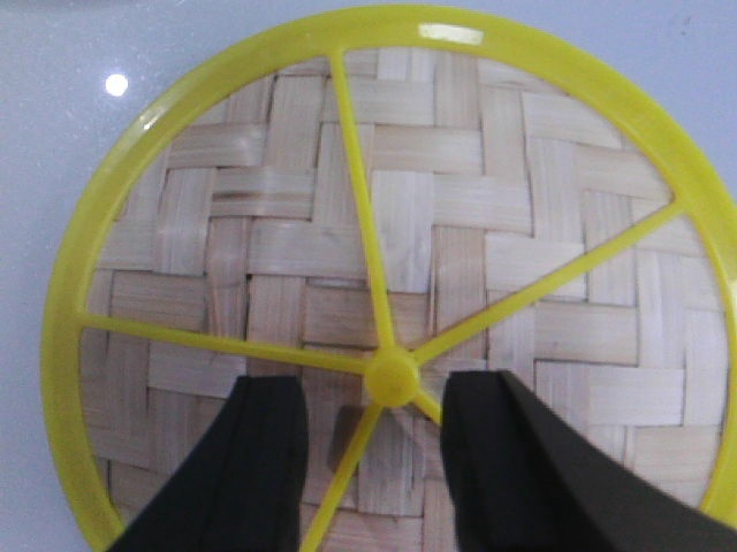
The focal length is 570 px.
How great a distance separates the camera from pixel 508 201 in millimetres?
159

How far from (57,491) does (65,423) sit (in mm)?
38

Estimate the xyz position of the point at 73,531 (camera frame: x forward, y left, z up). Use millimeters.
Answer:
(195, 99, -92)

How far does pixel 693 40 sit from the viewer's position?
7.53 inches

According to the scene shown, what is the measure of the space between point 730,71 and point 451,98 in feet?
0.327

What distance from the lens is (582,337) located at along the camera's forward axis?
156 millimetres

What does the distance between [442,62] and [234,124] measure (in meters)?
0.066

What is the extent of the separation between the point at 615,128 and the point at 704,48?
55mm

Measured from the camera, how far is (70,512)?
195 mm

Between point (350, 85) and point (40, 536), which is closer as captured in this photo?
point (350, 85)

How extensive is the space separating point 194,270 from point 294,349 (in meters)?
0.038

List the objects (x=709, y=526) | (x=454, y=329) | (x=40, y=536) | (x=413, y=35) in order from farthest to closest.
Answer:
(x=40, y=536), (x=413, y=35), (x=454, y=329), (x=709, y=526)

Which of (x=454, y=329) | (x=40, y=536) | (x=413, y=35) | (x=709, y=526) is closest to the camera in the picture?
(x=709, y=526)

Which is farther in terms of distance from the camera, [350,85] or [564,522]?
[350,85]

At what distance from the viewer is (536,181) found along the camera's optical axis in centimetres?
16.2

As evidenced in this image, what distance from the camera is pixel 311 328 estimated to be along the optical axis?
155 mm

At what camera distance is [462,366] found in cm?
15.1

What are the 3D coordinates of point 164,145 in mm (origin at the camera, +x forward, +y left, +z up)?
(176, 62, 36)

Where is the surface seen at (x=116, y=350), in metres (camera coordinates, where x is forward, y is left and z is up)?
(0.170, 0.074, -0.026)

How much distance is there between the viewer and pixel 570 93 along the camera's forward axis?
17.1 centimetres

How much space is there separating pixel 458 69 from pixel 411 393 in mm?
97

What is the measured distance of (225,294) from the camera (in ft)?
0.528

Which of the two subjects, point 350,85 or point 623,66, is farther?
point 623,66
